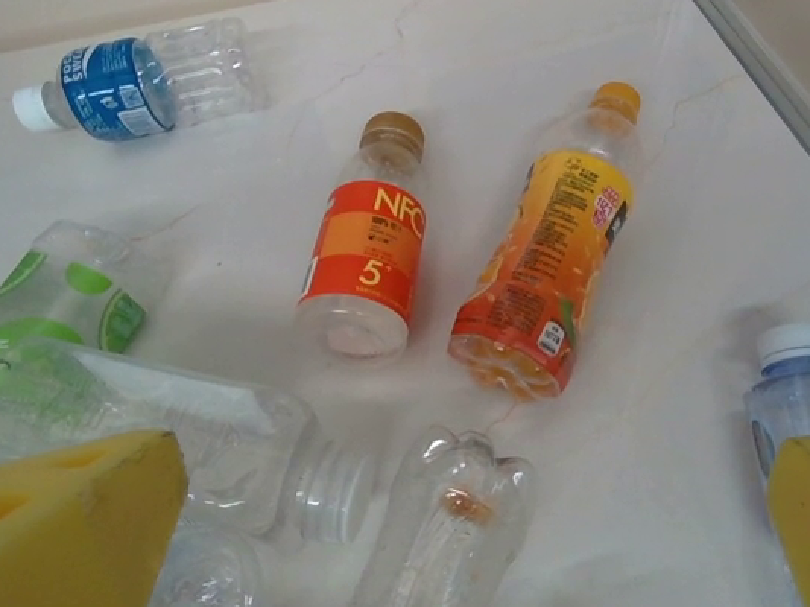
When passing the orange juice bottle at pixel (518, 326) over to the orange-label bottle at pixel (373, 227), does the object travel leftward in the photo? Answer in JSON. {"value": "yes"}
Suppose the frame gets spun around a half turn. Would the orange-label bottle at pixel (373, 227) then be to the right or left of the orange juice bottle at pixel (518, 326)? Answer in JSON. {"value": "right"}
